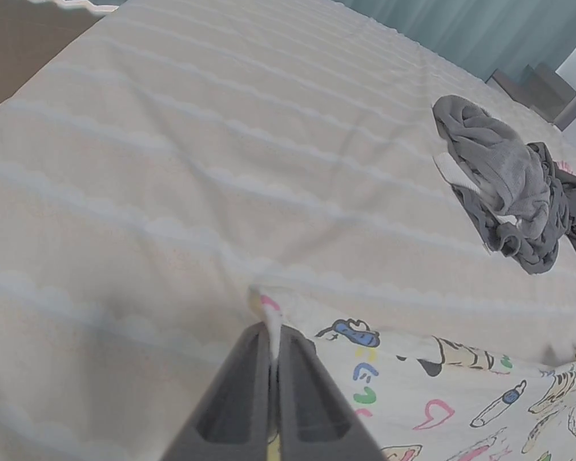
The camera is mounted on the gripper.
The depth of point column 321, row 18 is 64.5 cm.
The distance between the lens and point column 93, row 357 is 15.6 cm.
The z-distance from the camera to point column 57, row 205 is 18.7 cm.
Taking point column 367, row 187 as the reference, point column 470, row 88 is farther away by 51.2 cm.
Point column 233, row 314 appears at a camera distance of 20.5 cm.
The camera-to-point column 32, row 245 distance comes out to 16.7 cm.
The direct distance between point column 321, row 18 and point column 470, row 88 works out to 58.7 cm.
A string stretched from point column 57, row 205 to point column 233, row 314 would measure 15.5 cm.
